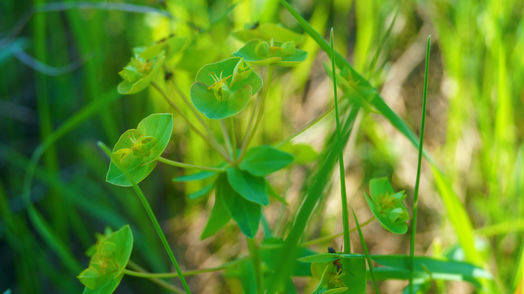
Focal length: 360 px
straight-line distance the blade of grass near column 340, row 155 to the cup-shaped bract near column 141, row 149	5.9 cm.
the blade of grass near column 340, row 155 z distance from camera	9.2 cm.
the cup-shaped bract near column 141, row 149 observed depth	10.8 cm.
